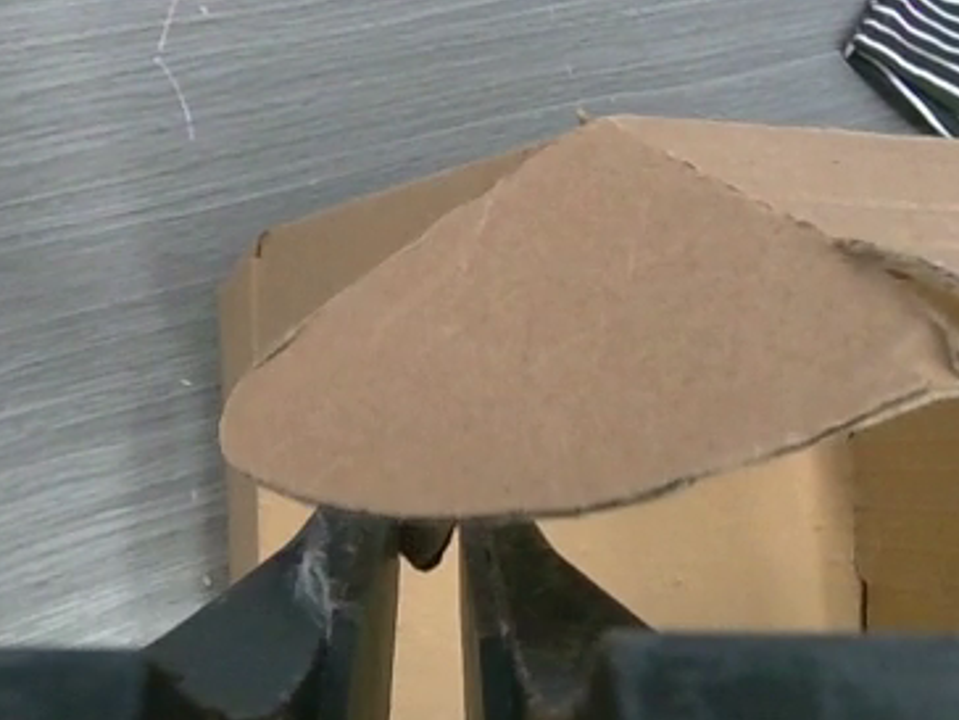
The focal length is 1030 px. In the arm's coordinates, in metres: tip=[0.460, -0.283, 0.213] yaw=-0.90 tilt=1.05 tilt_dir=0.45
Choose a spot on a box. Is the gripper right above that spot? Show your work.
Box: at (704, 349)
Where the gripper would land: (418, 471)
Gap right in the picture ≈ -0.006 m (measured in the arm's xy plane; from this camera angle, the point appears right of the landing spot)
Gap up in the picture ≈ 0.009 m
Picture right, in the arm's axes = (cos(yaw), sin(yaw)) = (cos(-0.90), sin(-0.90)) = (0.622, -0.783)
Picture up, in the arm's axes = (-sin(yaw), cos(yaw)) = (0.783, 0.622)
Move = gap right · picture right + gap up · picture up = -0.006 · (0.622, -0.783) + 0.009 · (0.783, 0.622) = (0.003, 0.010) m
Target = tip + move = (0.460, -0.283) + (0.003, 0.010) = (0.463, -0.273) m
Length of the move = √(0.003² + 0.010²) = 0.010 m
Lined up (within 0.02 m)? 0.010 < 0.02, so yes
